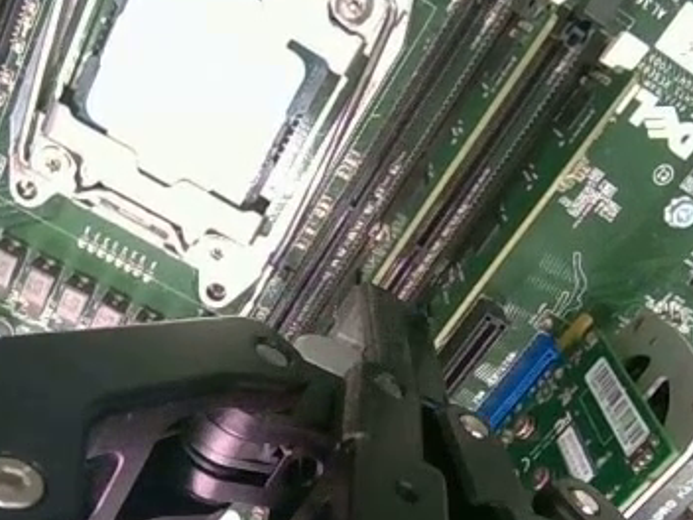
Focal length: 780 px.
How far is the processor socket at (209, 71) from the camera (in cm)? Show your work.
Actual size ≈ 6.6 cm
Edge pixels: (87, 8), (342, 141)
Size in the image = √((342 - 87)² + (141 - 8)²) = 288 px
Depth = focal length · actual size / size in the image = 780 · 6.6 / 288 = 17.9 cm
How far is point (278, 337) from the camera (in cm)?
12.6
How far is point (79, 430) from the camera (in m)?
0.083
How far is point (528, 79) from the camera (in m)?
0.183
